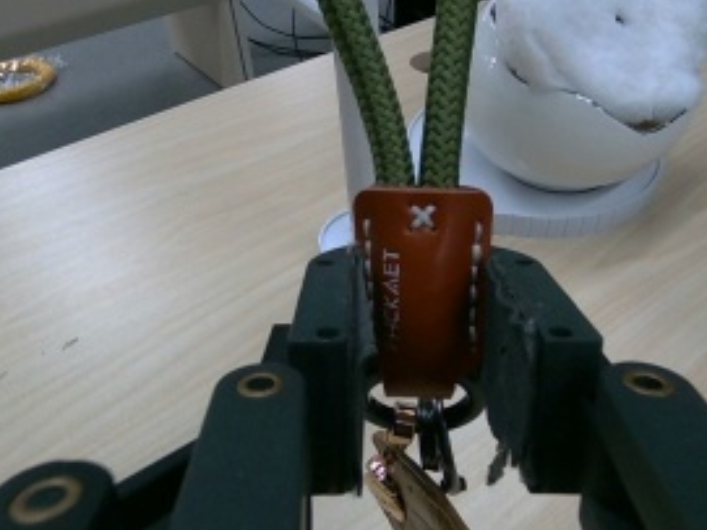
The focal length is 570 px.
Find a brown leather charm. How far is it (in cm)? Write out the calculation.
Position in the image: (418, 225)
Endpoints: (422, 189), (422, 395)
Apparent size = 395 - 189 = 206 px
Actual size ≈ 3.7 cm
Distance from the camera = focal length · actual size / apparent size = 570 · 3.7 / 206 = 10.2 cm
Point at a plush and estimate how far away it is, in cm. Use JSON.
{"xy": [609, 3], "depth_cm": 29.4}
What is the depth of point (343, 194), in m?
0.37
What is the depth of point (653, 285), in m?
0.30
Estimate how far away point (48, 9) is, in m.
1.35
